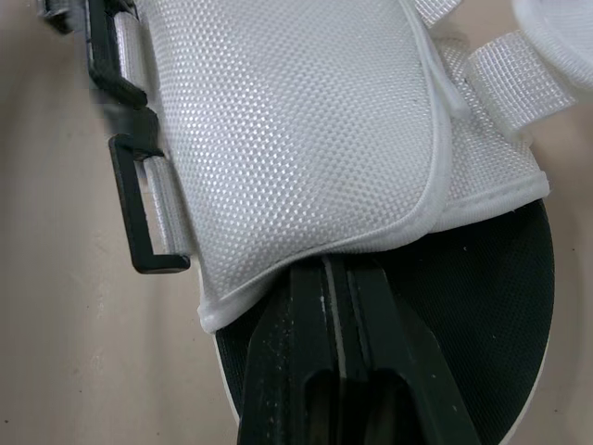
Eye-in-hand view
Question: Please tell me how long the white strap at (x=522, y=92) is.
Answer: ~0.9 inches

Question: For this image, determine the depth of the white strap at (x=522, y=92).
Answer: ~3.7 inches

